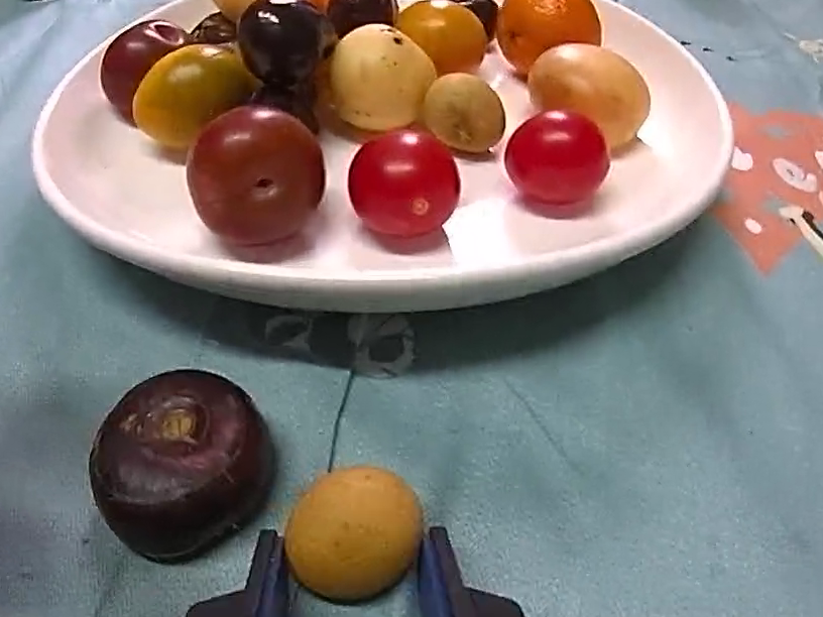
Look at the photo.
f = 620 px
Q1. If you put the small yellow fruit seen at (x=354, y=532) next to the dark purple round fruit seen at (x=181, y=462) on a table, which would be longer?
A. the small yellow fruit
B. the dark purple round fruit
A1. B

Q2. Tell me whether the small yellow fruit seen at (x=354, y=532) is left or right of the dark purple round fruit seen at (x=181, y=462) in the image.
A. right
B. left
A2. A

